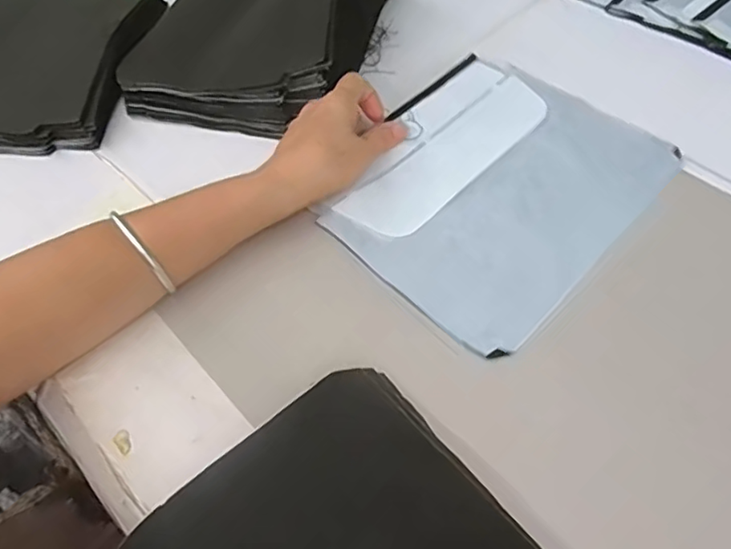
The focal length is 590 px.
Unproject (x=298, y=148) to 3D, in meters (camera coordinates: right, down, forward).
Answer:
(-0.046, -0.087, 0.405)

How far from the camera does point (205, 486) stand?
30.9cm

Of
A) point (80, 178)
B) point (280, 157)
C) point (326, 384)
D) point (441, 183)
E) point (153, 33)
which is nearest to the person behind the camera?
point (326, 384)

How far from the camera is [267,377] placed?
349 millimetres

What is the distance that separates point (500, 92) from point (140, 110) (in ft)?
1.035

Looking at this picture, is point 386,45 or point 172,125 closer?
point 172,125

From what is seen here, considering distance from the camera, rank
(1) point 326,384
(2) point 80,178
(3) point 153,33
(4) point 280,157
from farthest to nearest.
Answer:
(3) point 153,33
(2) point 80,178
(4) point 280,157
(1) point 326,384

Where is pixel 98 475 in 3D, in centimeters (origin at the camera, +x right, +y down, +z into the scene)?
(-14.9, 11.2, 32.5)

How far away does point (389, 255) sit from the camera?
40.3cm

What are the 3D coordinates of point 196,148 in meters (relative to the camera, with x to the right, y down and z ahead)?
(-0.149, -0.111, 0.513)

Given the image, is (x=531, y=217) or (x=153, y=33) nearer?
(x=531, y=217)

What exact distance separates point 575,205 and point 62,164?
41.7 cm

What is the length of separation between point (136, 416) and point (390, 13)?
47.5 centimetres

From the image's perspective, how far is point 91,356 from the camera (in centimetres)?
36.1

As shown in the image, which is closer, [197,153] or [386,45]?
[197,153]

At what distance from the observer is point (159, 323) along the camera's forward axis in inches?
14.66

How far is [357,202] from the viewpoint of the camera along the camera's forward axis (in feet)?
1.404

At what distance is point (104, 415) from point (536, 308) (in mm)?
275

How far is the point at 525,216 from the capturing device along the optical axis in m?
0.436

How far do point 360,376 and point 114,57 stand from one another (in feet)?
1.269

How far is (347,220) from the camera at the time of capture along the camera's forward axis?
1.360 feet

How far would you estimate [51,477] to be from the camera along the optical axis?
384 millimetres

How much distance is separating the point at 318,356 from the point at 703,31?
50.9 centimetres
